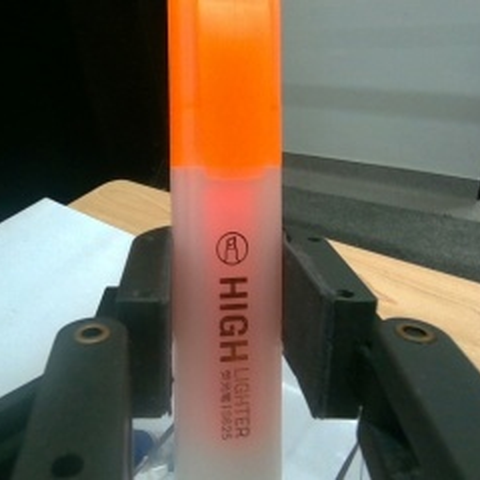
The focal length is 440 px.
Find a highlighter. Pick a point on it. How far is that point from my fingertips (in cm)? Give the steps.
Where the fingertips would meet: at (221, 272), depth ≈ 11.2 cm
Highlighter: at (221, 31), depth ≈ 8.7 cm
Forward = object depth − fingertip depth = 8.7 − 11.2 = -2.5 cm
Right of the fingertips ≈ -0.2 cm
Down from the fingertips ≈ -5.0 cm
Straight-line distance = √(forward² + right² + down²) = √((-2.5)² + (-0.2)² + (-5.0)²) = 5.6 cm
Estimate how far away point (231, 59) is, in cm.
8.7
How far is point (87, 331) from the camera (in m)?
0.072
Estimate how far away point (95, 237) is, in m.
0.410
